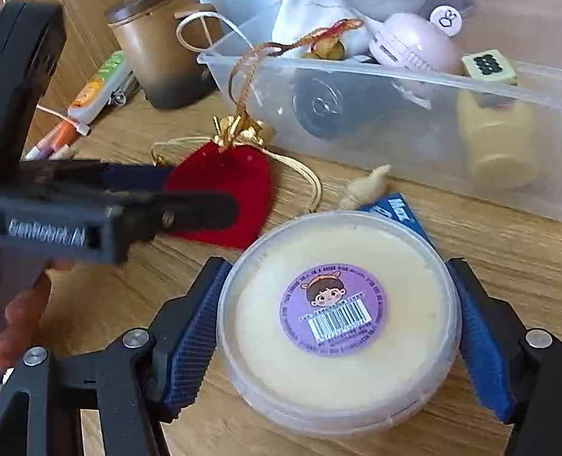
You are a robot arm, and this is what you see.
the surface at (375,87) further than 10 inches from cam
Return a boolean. False
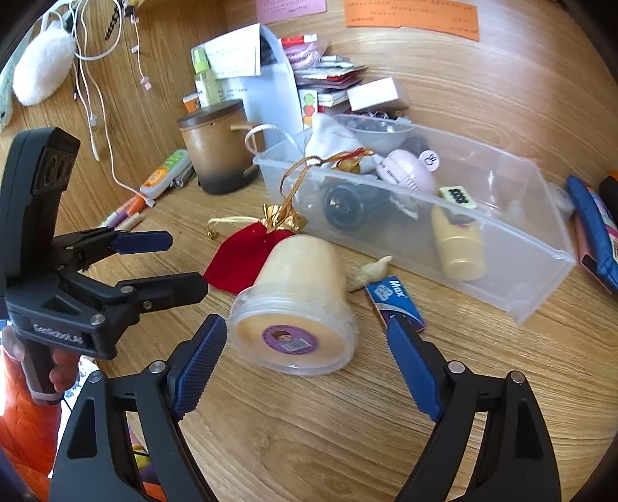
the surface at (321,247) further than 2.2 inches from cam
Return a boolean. True
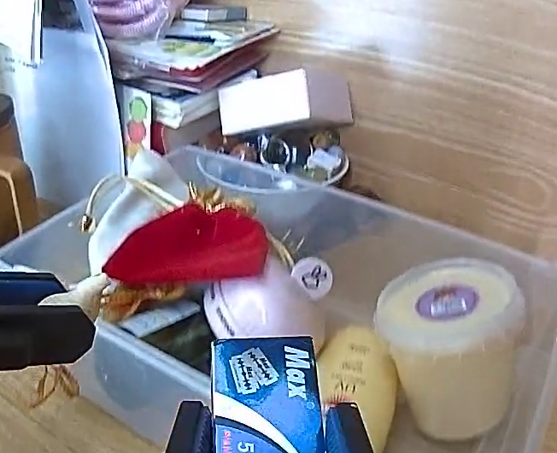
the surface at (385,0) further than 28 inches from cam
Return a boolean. False
